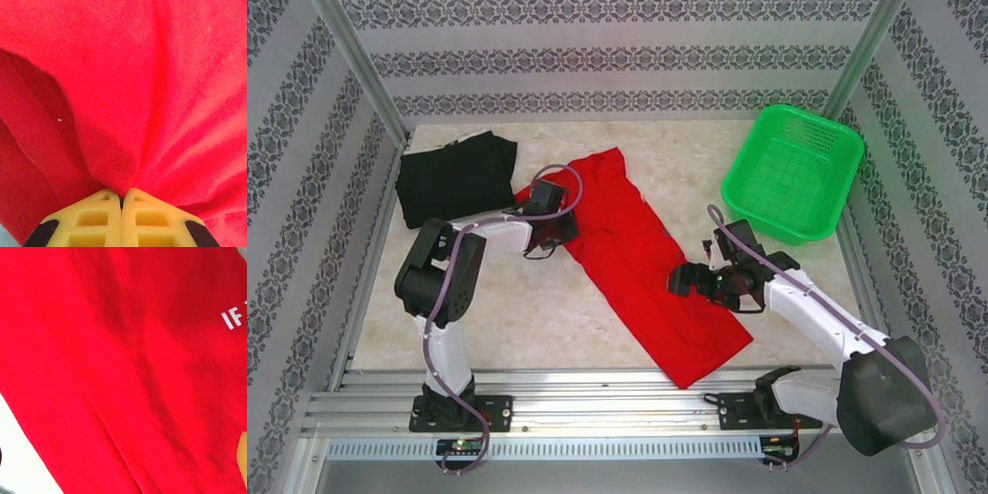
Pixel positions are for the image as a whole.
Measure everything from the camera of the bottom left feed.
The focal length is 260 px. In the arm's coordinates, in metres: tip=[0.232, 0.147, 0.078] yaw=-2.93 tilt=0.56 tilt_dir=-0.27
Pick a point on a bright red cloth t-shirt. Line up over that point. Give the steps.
Bright red cloth t-shirt: pixel (104, 358)
Where the gripper would land: (171, 389)
Error right in the picture ≈ -0.043 m
Error up in the picture ≈ 0.013 m
Picture right, in the arm's axes = (cos(yaw), sin(yaw)) = (cos(-2.93), sin(-2.93)) = (-0.978, -0.210)
Picture up, in the arm's axes = (-sin(yaw), cos(yaw)) = (0.210, -0.978)
Move = error right × picture right + error up × picture up = -0.043 × (-0.978, -0.210) + 0.013 × (0.210, -0.978) = (0.045, -0.004) m
New position = tip + move = (0.232, 0.147) + (0.045, -0.004) = (0.277, 0.143) m
Distance to move = √(0.045² + (-0.004)²) = 0.045 m
Lined up before the move (within 0.02 m)? 0.045 ≥ 0.02, so no
